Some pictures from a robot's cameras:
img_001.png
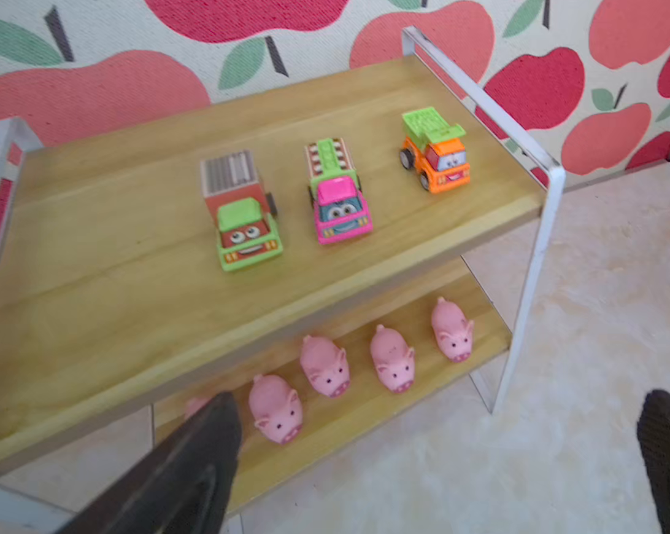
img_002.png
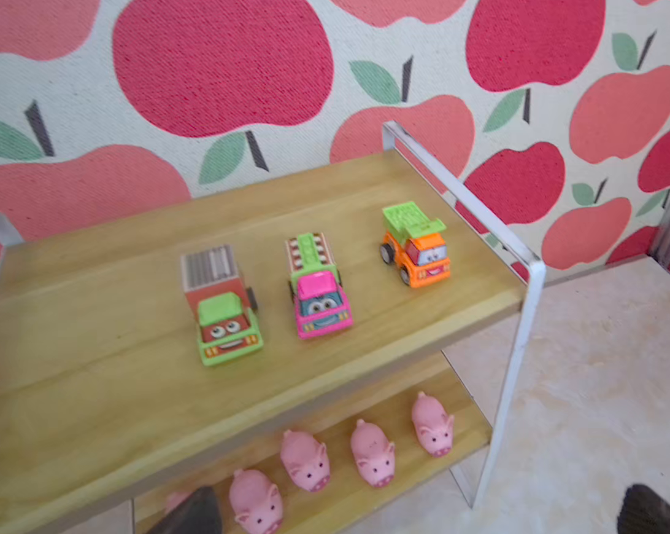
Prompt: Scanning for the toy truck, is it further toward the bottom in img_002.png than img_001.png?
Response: yes

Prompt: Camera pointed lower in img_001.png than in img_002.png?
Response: yes

